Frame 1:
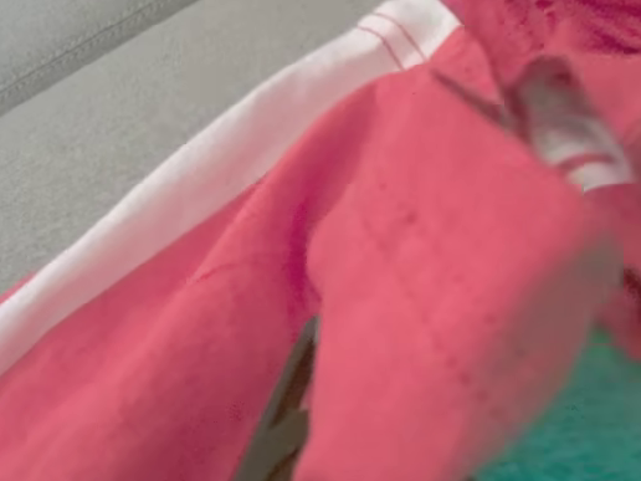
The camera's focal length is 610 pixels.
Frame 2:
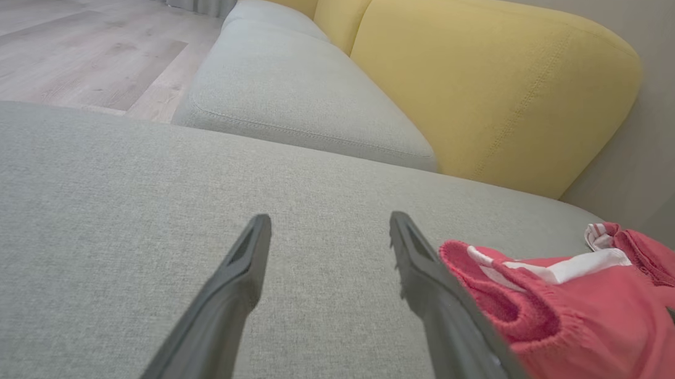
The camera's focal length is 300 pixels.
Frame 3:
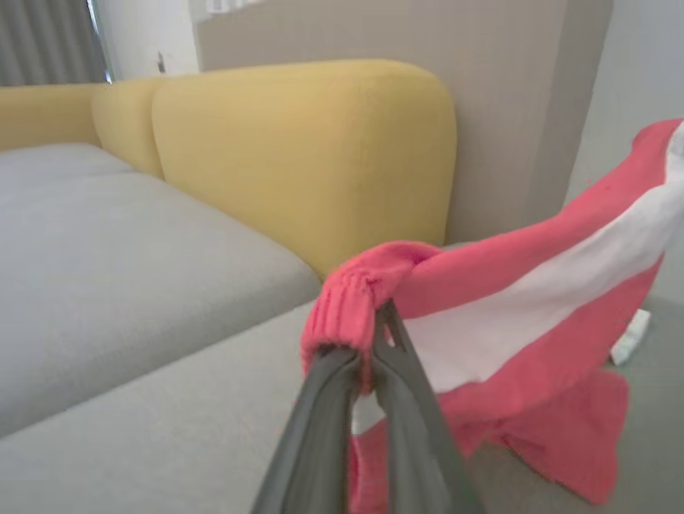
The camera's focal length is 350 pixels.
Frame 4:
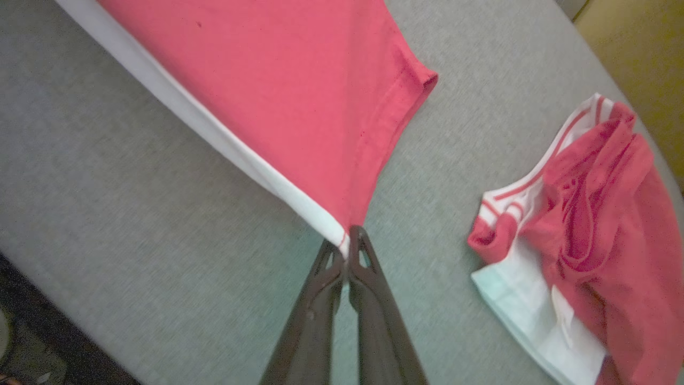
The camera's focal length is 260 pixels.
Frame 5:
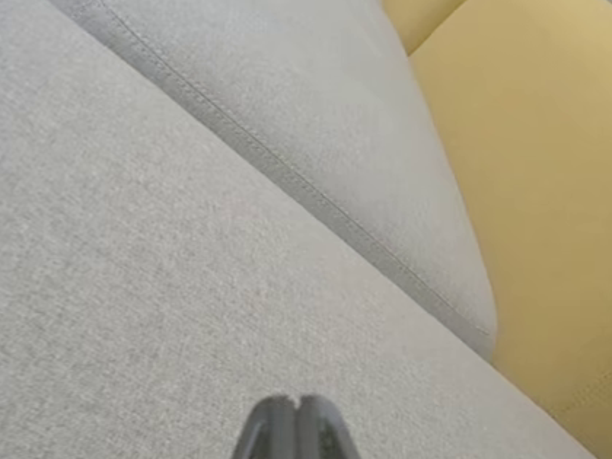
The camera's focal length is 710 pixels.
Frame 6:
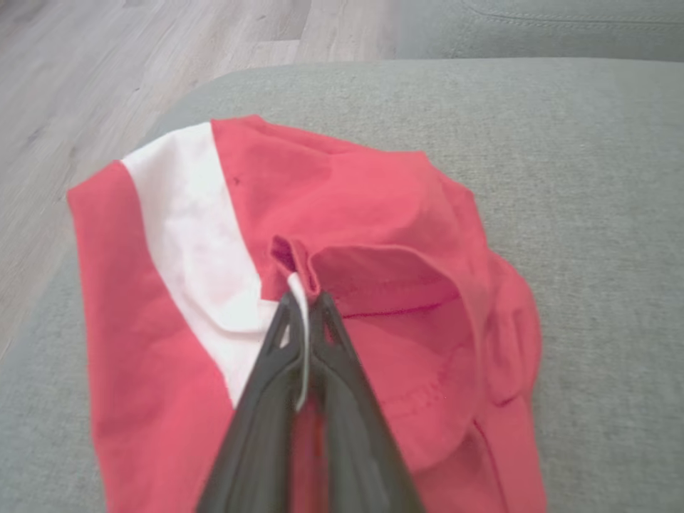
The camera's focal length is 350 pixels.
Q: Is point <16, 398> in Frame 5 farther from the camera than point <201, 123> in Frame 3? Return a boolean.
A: false
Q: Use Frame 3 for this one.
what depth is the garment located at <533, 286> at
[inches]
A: 4.8 in
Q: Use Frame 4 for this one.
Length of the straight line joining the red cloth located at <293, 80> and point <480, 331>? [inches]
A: 7.5 in
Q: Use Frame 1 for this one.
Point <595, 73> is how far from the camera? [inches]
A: 4.4 in
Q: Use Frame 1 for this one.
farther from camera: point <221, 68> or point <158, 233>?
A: point <221, 68>
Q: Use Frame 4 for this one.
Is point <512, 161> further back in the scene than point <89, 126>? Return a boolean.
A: true
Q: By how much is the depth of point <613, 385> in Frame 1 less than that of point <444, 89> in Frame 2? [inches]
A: 26.9 in
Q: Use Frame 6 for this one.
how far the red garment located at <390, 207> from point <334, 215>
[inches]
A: 0.7 in
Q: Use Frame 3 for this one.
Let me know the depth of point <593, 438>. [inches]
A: 9.9 in
